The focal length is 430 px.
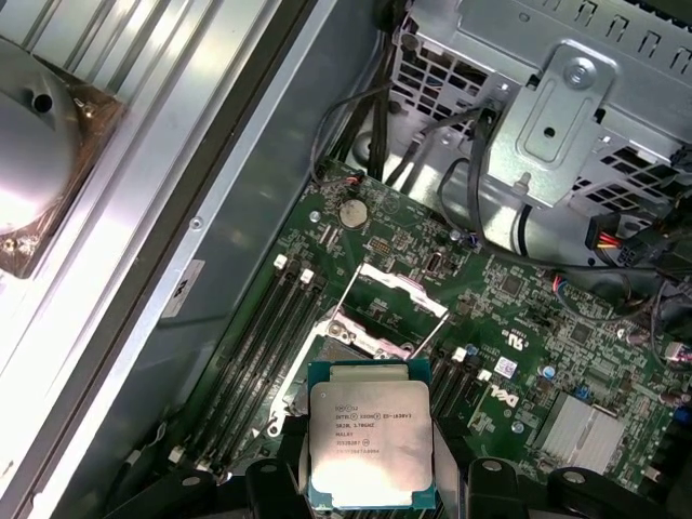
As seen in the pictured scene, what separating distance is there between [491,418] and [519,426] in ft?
0.065

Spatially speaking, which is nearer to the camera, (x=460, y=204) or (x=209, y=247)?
(x=209, y=247)

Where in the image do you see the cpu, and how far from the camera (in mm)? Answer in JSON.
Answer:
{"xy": [370, 449], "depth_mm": 145}

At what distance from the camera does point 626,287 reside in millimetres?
298

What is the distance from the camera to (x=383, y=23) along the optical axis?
264mm

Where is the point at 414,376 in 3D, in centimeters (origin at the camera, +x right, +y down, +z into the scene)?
(2.5, 4.1, 15.5)

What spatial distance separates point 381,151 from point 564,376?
0.681 ft

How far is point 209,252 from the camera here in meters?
0.201

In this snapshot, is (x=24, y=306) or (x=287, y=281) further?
(x=24, y=306)

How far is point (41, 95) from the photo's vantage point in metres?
0.307

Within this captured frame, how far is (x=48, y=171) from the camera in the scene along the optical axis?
1.006 feet

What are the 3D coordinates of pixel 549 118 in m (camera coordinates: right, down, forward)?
(0.109, -0.078, 0.226)

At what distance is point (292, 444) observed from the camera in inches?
5.02

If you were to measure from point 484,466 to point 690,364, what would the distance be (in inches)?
10.98

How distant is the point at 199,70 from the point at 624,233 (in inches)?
12.95

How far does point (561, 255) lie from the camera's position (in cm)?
31.6

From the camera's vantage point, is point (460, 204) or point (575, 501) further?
point (460, 204)

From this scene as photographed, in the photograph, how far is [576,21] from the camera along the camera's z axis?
229mm
